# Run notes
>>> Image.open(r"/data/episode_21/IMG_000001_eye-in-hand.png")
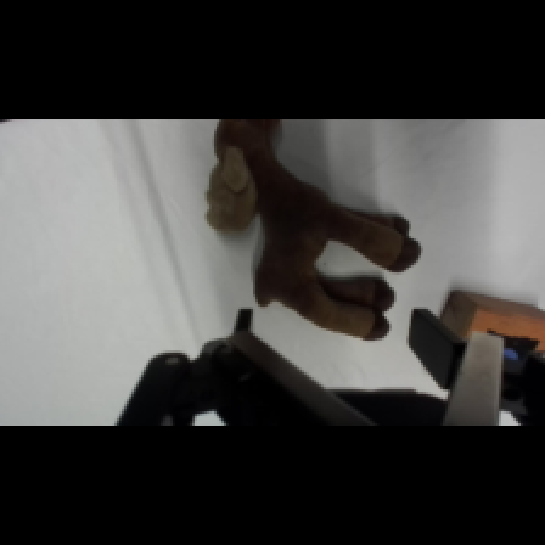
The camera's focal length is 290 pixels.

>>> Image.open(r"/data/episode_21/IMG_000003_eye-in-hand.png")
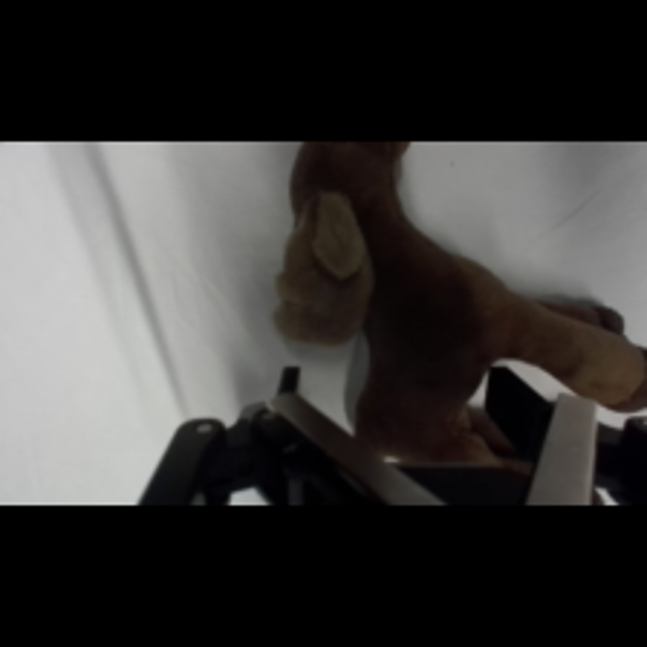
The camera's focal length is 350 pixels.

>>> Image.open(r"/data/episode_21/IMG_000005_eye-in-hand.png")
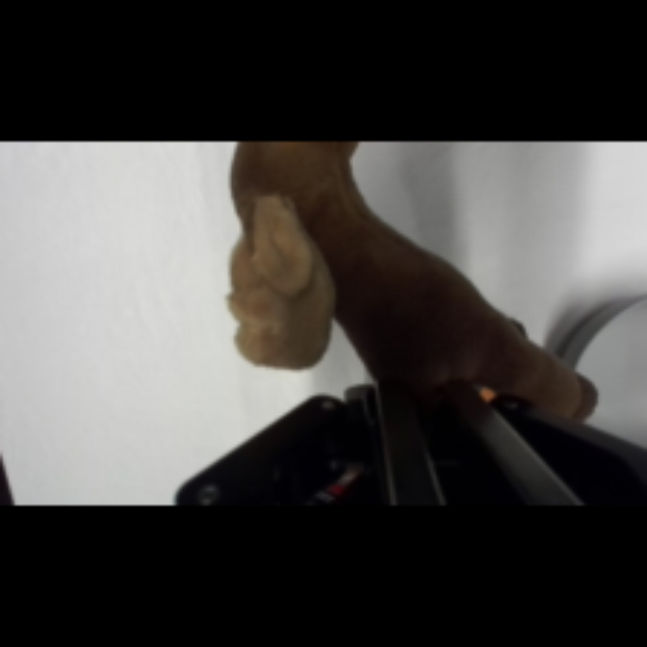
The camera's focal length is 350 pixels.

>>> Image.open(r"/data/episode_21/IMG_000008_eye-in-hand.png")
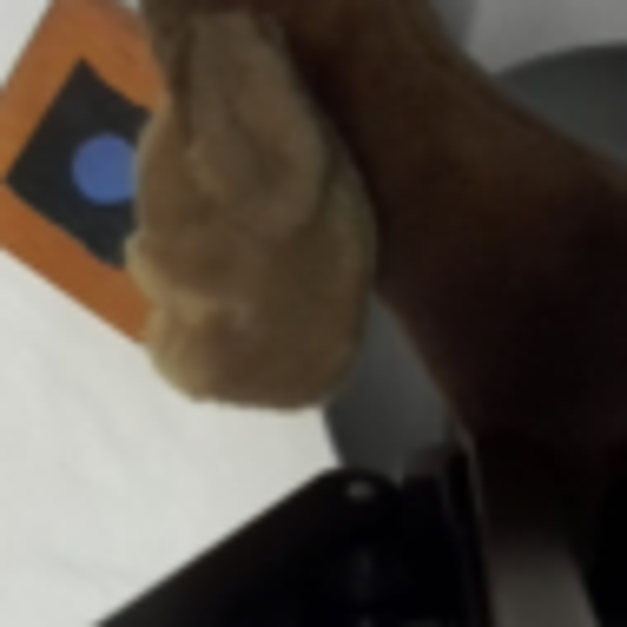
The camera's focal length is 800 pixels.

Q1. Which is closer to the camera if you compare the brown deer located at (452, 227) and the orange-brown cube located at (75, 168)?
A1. The brown deer, by the look of it.

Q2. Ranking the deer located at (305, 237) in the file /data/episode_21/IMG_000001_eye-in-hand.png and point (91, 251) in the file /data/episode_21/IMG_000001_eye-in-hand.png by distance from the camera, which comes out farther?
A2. Probably point (91, 251) in the file /data/episode_21/IMG_000001_eye-in-hand.png.

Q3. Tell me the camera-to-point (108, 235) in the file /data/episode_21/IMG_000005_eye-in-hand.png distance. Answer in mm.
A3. It's about 389mm away.

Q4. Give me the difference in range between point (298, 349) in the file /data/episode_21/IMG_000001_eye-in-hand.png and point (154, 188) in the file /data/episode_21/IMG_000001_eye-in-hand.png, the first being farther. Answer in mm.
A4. About 45mm further away.

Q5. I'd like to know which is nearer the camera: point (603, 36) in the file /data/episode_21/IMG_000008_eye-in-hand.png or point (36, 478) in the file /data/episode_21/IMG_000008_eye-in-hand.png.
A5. It looks like point (603, 36) in the file /data/episode_21/IMG_000008_eye-in-hand.png is nearer.

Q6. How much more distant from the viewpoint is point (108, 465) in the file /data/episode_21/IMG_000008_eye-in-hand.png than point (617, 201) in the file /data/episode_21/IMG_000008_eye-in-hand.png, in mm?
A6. Point (108, 465) in the file /data/episode_21/IMG_000008_eye-in-hand.png sits 193mm further back.

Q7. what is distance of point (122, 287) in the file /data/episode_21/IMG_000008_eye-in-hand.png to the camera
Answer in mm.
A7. Maybe 264mm.

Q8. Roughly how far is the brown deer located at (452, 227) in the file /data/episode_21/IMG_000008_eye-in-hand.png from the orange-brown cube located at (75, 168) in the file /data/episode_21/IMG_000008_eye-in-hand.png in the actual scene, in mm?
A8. Close to 170mm.

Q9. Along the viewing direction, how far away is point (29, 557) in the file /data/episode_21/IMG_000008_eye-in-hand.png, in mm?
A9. The depth is 326mm.

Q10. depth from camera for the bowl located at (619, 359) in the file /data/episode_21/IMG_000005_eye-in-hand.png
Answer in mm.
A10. Depth: 352mm.

